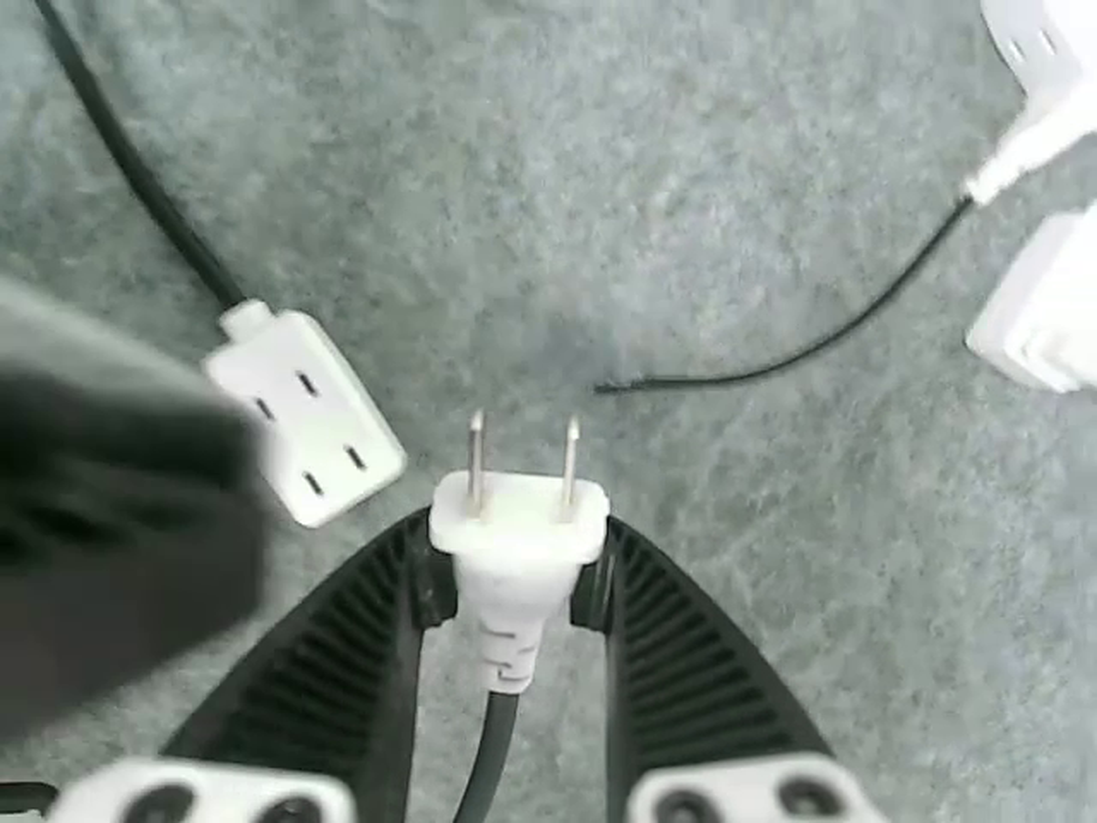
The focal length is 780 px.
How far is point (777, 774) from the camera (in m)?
0.08
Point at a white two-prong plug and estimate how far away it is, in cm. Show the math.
Pixel: (520, 535)
Endpoints: (433, 502), (577, 578)
Span in the image = √((577 - 433)² + (578 - 502)²) = 163 px
Physical span ≈ 2.7 cm
Depth = focal length · physical span / span in the image = 780 · 2.7 / 163 = 12.9 cm
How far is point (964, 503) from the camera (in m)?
0.26
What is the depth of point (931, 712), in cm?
28.0
